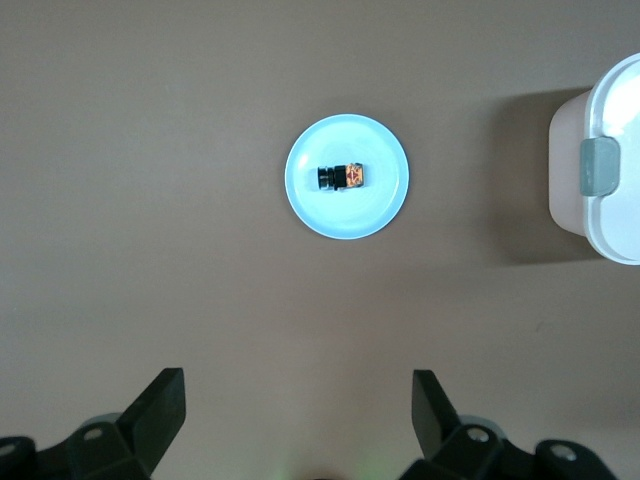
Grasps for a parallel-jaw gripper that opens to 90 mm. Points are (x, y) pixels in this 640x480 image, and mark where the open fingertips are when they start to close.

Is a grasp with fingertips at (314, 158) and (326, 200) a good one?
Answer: Yes

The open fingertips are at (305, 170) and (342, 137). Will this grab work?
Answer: No

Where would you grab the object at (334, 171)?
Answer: [[338, 159], [343, 195]]

